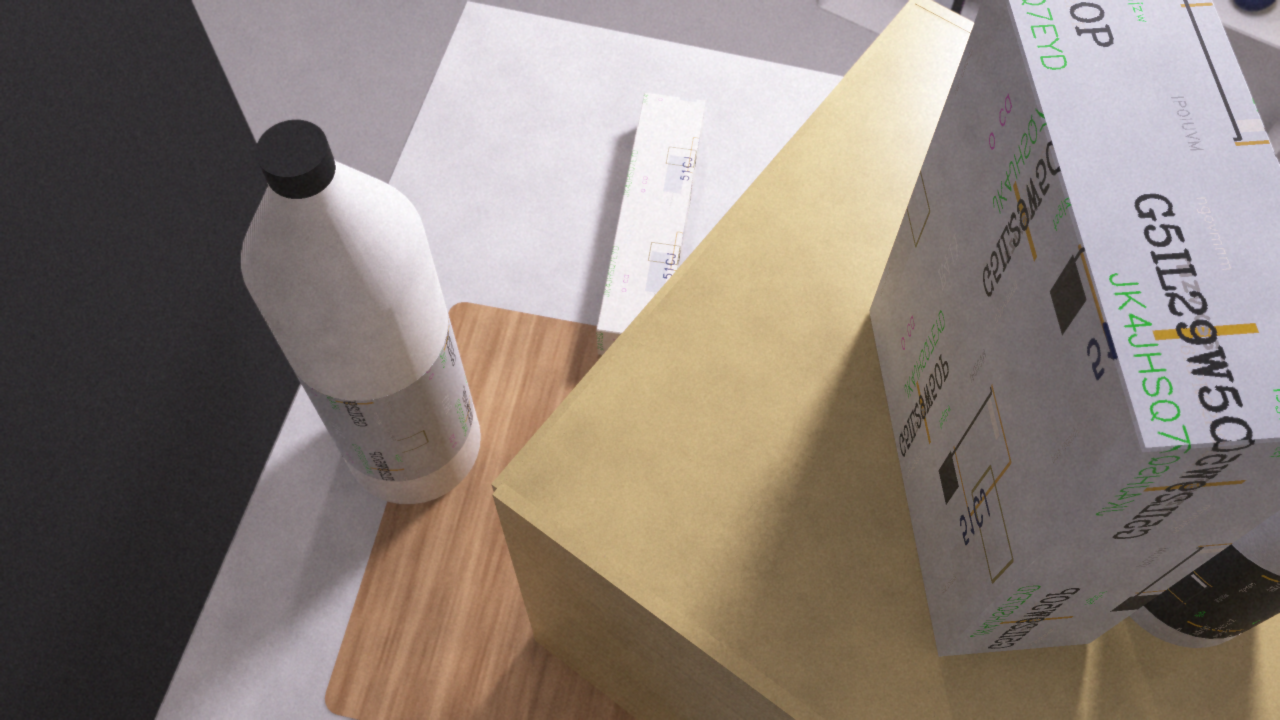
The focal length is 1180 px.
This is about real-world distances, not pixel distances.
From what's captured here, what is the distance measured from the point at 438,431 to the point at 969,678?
34.1 centimetres

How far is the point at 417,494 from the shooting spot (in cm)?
73.8

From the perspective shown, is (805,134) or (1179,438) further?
(805,134)

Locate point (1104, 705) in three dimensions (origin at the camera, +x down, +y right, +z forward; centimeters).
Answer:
(13.3, 17.9, 45.4)

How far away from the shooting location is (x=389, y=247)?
0.542 metres

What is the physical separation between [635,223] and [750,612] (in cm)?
39.4

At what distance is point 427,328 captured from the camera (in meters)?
0.596

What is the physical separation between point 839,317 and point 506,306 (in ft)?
1.120

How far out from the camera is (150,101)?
40.50 inches

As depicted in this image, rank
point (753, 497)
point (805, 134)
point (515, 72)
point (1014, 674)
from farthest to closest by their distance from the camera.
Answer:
point (515, 72) → point (805, 134) → point (753, 497) → point (1014, 674)

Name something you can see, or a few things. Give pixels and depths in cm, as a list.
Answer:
- box [652, 210]: 81.3 cm

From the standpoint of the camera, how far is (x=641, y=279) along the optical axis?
31.01 inches

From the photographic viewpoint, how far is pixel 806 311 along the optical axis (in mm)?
533

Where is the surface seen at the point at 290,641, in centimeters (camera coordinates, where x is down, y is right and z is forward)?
(17.0, -21.1, 71.1)

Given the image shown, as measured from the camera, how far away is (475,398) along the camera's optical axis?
78.6 cm

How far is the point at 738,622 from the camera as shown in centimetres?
46.7

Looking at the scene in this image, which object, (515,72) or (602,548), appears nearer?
(602,548)

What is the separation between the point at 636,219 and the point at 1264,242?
1.758 ft
